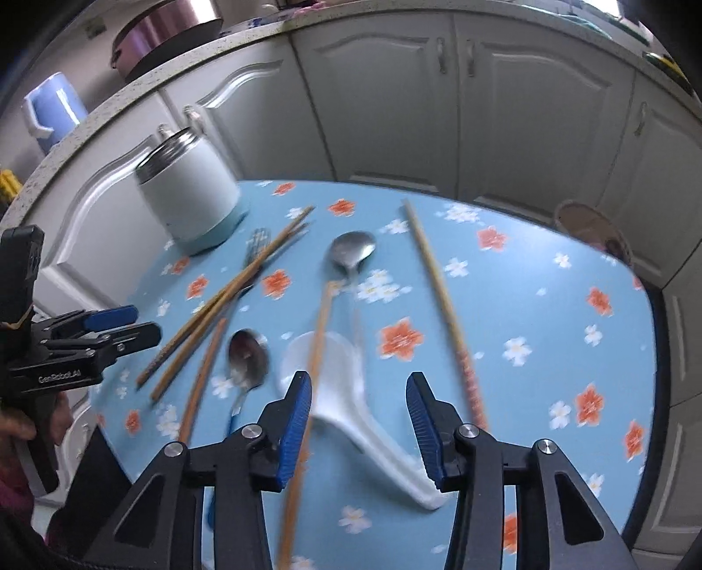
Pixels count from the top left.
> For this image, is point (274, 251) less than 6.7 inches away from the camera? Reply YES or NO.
NO
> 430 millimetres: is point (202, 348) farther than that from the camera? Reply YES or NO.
NO
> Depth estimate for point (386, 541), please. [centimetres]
11.8
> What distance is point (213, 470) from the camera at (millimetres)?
61
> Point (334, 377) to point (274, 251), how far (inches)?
5.5
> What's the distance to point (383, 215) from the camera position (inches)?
9.7
